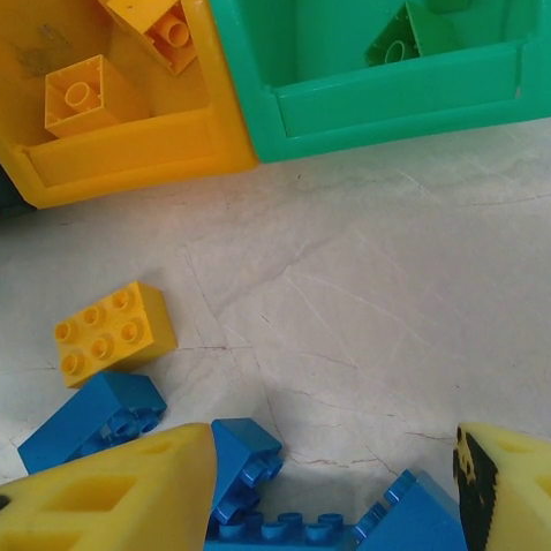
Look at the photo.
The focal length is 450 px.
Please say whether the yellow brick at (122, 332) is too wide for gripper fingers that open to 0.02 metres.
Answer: Yes.
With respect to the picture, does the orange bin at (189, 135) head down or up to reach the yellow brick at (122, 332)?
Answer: Down.
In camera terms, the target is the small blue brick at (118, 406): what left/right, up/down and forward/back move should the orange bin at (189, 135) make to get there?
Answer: 0.024 metres left, 0.111 metres down and 0.014 metres back.
